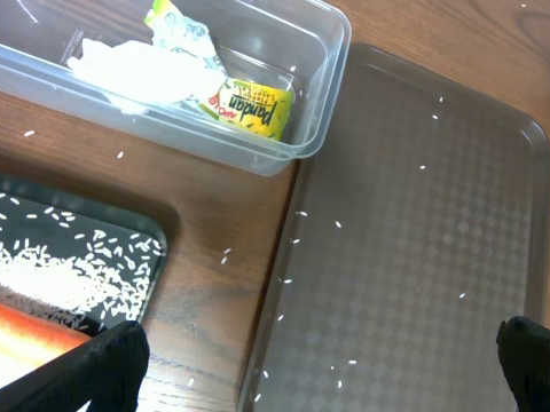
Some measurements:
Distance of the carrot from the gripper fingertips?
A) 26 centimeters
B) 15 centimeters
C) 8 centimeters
A
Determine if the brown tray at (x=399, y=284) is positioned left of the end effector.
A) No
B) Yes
A
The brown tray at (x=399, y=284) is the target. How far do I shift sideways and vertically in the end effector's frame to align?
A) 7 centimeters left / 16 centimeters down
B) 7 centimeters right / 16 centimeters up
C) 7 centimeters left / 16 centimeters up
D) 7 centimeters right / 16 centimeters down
D
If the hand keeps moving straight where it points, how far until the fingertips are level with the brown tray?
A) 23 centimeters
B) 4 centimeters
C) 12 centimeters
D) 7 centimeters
A
